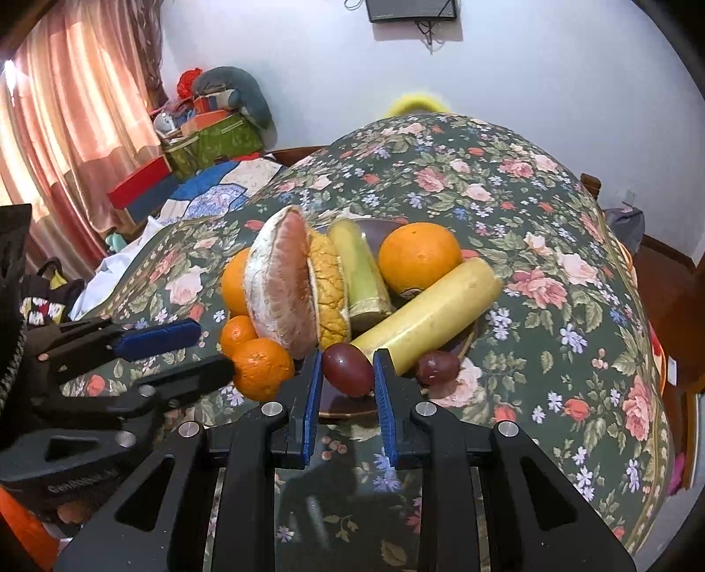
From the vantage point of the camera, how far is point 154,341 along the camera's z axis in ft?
0.421

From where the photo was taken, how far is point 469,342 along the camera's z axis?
0.519 feet

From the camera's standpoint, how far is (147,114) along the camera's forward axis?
1108 millimetres

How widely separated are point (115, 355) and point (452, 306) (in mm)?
194

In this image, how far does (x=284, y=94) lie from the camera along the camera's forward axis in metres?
1.251

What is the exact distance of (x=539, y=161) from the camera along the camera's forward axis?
13.91 inches

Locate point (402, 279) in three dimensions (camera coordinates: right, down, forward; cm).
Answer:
(3.9, -0.8, 18.2)

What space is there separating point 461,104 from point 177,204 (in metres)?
1.294

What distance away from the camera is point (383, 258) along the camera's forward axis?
0.641 feet

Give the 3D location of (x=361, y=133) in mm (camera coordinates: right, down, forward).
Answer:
(37, -334, 505)

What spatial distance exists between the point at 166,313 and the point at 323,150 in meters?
0.493

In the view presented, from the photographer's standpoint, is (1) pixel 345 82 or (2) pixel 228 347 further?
(1) pixel 345 82

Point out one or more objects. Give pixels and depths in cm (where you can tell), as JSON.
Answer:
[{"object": "pink curtain", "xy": [79, 110]}, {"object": "dark red plum", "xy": [347, 369], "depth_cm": 11.1}]

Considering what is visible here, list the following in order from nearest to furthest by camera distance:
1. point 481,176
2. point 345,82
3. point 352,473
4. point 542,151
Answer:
point 352,473 → point 481,176 → point 542,151 → point 345,82

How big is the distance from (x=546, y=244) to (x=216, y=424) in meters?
0.353

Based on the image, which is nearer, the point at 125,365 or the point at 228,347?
the point at 228,347

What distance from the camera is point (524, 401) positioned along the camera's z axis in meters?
0.138

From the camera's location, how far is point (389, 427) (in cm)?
7.4
